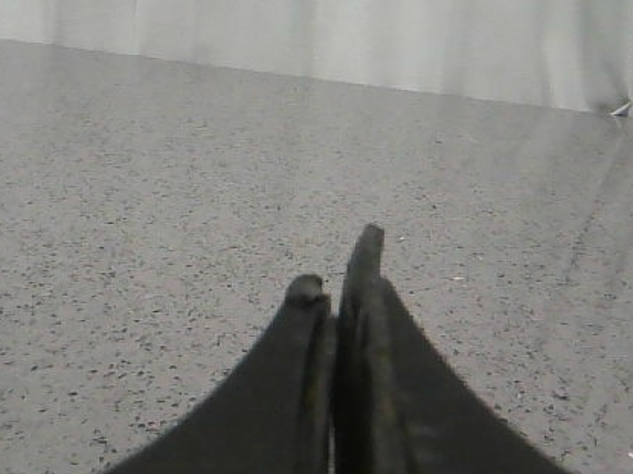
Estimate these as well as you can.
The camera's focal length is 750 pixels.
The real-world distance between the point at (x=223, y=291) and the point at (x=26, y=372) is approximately 93 millimetres.
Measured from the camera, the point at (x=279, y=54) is 772 millimetres away.
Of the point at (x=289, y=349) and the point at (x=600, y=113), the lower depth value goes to the point at (x=289, y=349).
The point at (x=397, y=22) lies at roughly 753 millimetres from the camera.
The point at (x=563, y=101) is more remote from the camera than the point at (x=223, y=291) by 436 millimetres.
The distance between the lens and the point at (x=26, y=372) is 279 millimetres.
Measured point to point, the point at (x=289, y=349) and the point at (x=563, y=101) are 752 millimetres apart.
